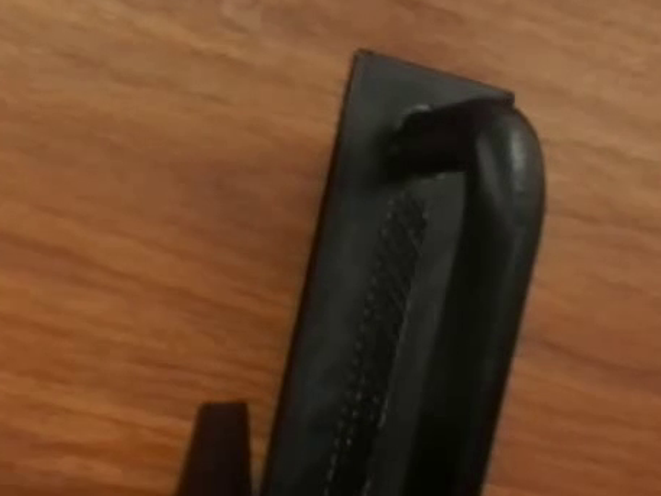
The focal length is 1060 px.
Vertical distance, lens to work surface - 207 mm
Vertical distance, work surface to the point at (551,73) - 0 mm
